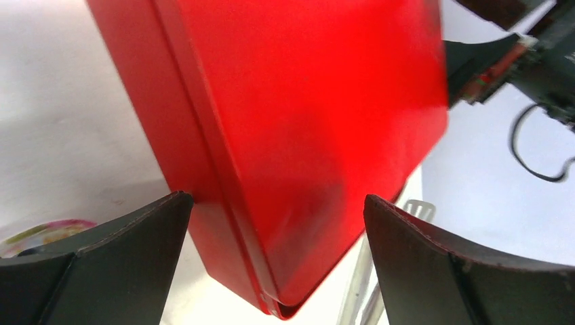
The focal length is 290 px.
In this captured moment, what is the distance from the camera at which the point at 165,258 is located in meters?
0.12

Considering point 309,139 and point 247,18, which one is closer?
point 247,18

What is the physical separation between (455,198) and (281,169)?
0.48m

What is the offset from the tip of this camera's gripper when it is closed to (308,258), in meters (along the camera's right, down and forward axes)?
(0.017, 0.032, 0.005)

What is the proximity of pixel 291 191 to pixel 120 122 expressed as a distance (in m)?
0.09

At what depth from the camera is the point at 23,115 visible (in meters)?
0.11

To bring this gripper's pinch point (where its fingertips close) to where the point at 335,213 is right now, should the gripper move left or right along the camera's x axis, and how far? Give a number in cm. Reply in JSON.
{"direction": "right", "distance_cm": 3.3}

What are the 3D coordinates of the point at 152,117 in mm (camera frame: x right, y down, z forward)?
(-61, -22, 134)

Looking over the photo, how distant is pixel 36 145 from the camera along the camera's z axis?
11.7 centimetres

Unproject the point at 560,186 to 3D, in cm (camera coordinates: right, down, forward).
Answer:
(38.2, 2.8, 40.4)

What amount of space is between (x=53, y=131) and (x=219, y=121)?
2.93 inches

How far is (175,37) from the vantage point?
98 millimetres

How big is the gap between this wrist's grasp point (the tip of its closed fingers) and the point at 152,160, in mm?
68

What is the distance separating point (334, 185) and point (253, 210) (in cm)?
5.6

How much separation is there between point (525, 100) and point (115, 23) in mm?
473

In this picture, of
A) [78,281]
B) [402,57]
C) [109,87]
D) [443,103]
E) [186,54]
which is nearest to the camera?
[78,281]

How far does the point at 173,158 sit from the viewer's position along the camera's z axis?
0.14 m

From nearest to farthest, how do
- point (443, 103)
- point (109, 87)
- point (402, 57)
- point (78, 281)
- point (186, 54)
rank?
point (78, 281) → point (186, 54) → point (109, 87) → point (402, 57) → point (443, 103)

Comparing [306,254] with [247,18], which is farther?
[306,254]

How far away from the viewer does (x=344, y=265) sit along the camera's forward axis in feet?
1.06

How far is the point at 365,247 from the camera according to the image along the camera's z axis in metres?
0.36

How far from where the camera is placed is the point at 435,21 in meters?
0.23

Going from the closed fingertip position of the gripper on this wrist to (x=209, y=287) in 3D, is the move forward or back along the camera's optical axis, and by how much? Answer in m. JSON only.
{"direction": "forward", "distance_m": 0.043}

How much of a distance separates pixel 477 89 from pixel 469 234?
1.207 feet

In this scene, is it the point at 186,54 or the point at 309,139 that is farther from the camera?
the point at 309,139

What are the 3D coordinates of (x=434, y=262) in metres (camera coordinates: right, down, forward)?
(0.040, 0.026, 0.078)

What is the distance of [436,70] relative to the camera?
24.5 centimetres
